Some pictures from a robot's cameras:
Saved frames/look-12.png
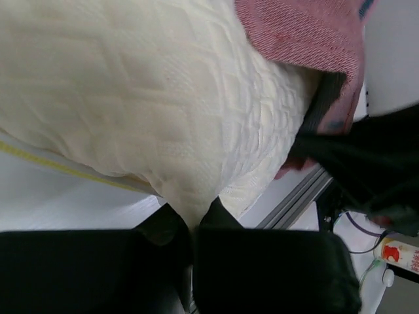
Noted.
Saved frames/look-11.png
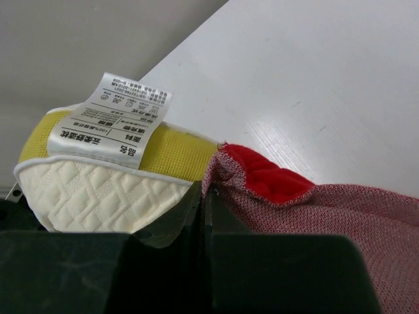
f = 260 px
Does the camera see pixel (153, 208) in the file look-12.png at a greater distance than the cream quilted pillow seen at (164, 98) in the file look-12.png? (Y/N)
Y
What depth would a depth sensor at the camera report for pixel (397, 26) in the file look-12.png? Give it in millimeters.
around 547 millimetres
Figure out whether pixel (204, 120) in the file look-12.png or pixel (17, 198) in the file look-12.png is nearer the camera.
pixel (204, 120) in the file look-12.png
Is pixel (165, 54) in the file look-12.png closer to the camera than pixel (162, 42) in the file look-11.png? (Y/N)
Y
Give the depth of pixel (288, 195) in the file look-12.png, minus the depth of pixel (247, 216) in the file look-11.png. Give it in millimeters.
246 millimetres
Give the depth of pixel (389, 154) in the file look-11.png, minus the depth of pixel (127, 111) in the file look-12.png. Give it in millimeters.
274 millimetres
